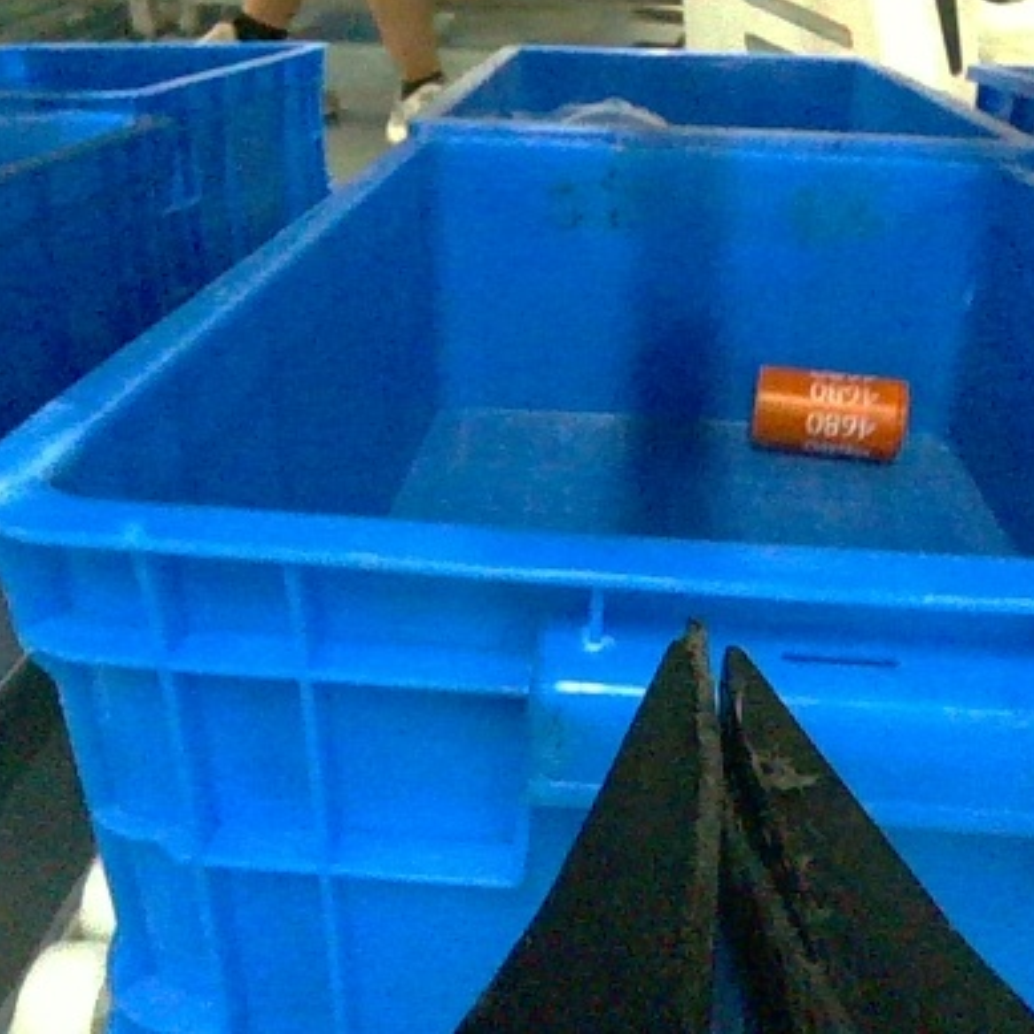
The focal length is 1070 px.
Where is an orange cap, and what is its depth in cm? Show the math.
Location: (812, 410)
Edge pixels: (756, 405), (906, 422)
Span in pixels = sqrt((906 - 756)^2 + (422 - 405)^2) = 151 px
True span: about 7.8 cm
Depth = focal length * true span / span in pixels = 1070 * 7.8 / 151 = 55.3 cm
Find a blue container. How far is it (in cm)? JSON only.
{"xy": [357, 554], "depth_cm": 17.7}
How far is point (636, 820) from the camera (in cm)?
7.3
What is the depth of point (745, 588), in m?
0.173
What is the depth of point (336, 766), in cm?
20.7
